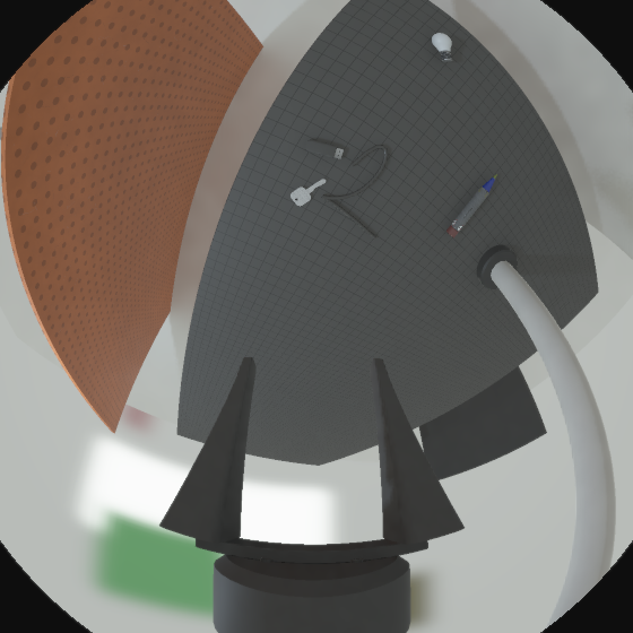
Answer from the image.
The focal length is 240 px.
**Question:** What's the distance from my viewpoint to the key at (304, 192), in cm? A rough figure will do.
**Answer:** Estimated at 29 cm.

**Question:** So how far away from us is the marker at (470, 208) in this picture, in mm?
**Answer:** Maybe 279 mm.

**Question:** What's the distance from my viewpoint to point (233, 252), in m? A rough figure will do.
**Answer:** Point (233, 252) sits about 0.36 m away.

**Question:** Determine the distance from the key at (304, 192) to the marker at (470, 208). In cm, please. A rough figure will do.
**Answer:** Best guess: 24 cm.

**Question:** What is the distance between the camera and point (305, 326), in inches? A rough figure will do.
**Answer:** The depth is 19 in.

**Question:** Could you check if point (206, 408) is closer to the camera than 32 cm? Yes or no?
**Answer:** no

